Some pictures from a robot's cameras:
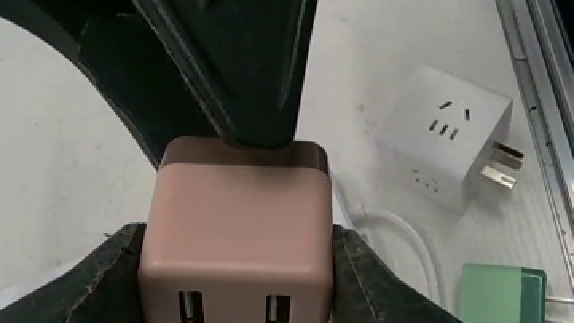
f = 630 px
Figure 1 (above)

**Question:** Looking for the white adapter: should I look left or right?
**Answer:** right

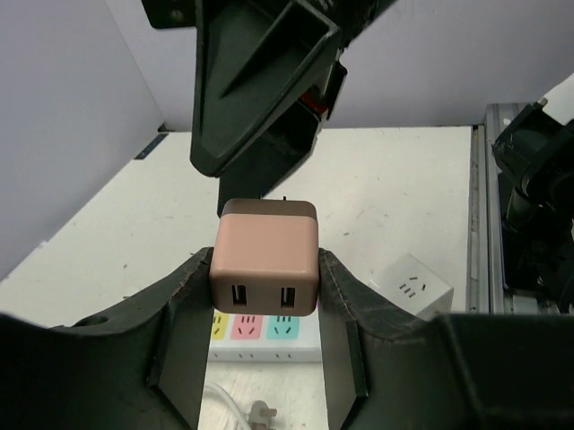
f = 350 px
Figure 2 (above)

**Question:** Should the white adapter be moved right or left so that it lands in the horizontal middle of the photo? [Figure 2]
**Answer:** left

